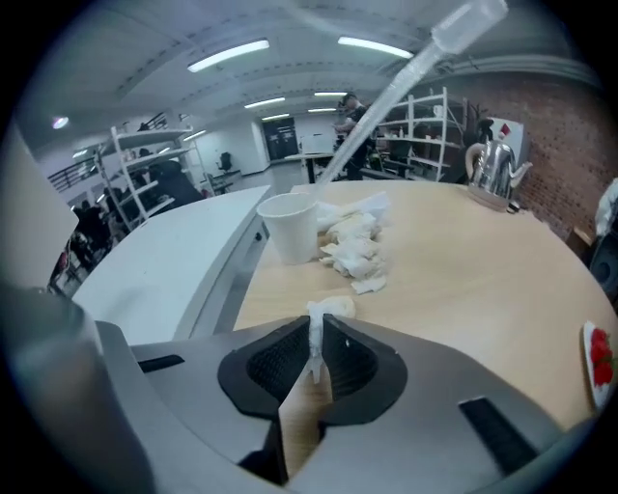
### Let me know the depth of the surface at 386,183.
Around 42.5 cm

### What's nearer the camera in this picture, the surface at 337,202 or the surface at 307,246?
The surface at 307,246

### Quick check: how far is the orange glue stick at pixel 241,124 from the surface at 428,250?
There isn't an orange glue stick in this view.

